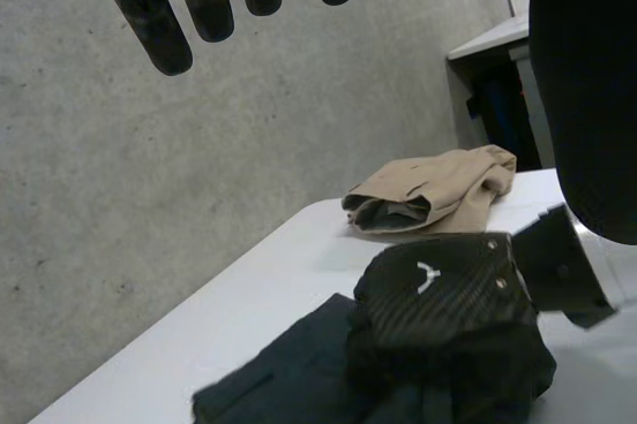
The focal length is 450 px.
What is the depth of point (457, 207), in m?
0.598
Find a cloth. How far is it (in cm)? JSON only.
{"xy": [446, 192], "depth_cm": 59.5}
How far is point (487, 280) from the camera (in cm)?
26.6
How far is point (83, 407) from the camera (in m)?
0.538
